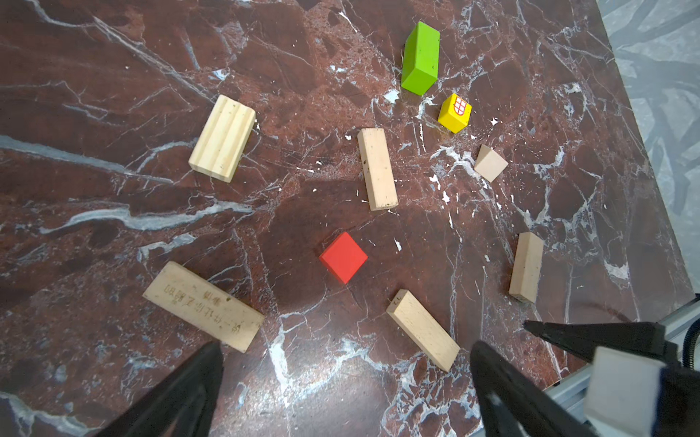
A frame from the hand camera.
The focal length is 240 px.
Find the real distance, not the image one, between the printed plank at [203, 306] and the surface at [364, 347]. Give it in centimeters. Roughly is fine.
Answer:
13 cm
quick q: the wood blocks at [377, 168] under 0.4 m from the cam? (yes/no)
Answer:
yes
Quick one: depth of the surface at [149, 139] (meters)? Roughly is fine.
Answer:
0.19 m
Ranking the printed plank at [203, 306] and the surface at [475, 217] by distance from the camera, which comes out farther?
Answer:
the surface at [475, 217]
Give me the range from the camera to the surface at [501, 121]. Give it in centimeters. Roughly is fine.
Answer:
34 cm
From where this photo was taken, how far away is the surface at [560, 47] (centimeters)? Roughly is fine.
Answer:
43 cm
